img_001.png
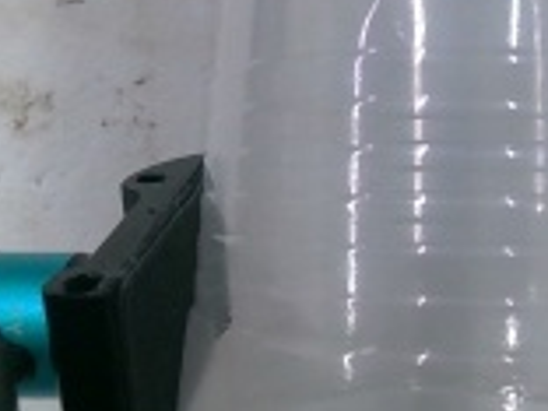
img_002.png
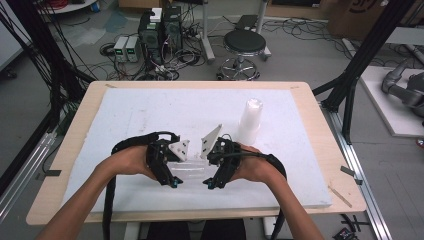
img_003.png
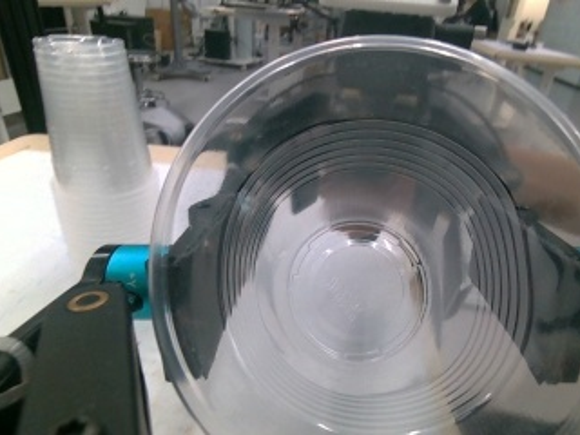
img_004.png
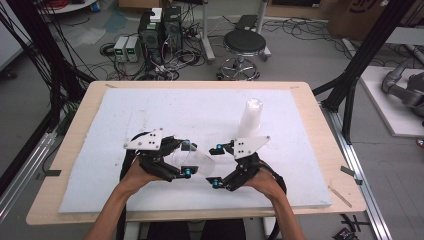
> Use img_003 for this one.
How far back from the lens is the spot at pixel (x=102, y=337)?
The estimated depth of the spot at pixel (x=102, y=337) from the camera is 6 cm.
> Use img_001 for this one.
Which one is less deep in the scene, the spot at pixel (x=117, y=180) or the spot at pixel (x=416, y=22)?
Of the spot at pixel (x=117, y=180) and the spot at pixel (x=416, y=22), the camera is closer to the spot at pixel (x=416, y=22).
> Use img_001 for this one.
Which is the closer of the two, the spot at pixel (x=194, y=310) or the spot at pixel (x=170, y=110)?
Comparing the spot at pixel (x=194, y=310) and the spot at pixel (x=170, y=110), the smaller distance from the camera belongs to the spot at pixel (x=194, y=310).
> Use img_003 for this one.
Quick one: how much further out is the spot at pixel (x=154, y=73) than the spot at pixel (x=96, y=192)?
The difference in camera distance, the spot at pixel (x=154, y=73) minus the spot at pixel (x=96, y=192), is 342 cm.
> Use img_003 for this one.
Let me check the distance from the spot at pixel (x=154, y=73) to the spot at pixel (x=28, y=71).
The real-world distance between the spot at pixel (x=154, y=73) and the spot at pixel (x=28, y=71) is approximately 275 cm.
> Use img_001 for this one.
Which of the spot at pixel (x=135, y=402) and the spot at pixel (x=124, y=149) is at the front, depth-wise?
Depth-wise, of the spot at pixel (x=135, y=402) and the spot at pixel (x=124, y=149), the nearer is the spot at pixel (x=135, y=402).
